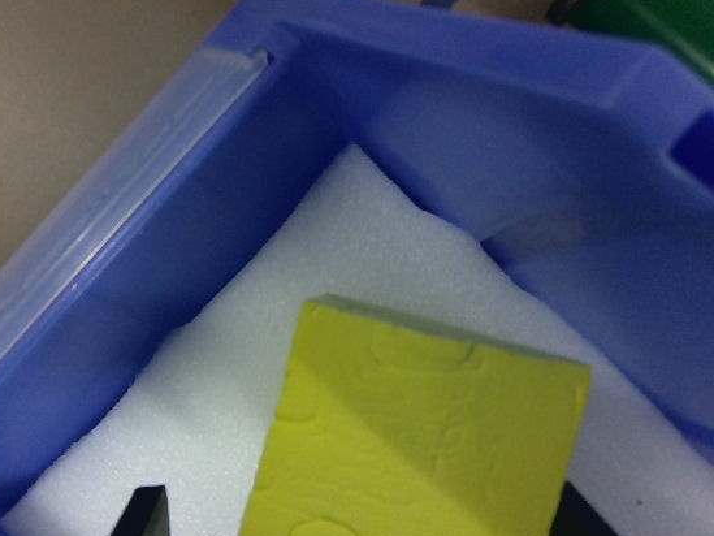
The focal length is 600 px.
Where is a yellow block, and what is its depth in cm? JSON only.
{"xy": [415, 462], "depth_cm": 12.8}
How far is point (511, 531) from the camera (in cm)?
12.5
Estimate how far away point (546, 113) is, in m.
0.094
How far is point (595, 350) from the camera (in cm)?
18.4
